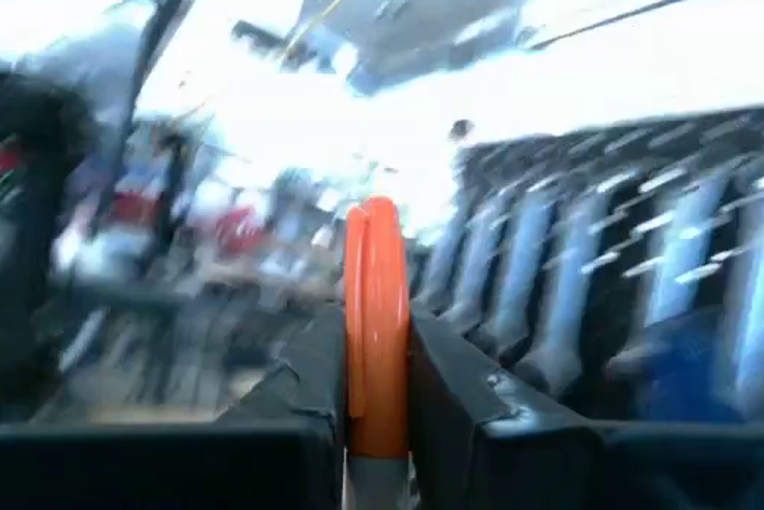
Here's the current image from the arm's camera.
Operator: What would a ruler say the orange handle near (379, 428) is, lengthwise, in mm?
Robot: 50
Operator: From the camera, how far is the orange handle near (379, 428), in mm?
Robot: 84
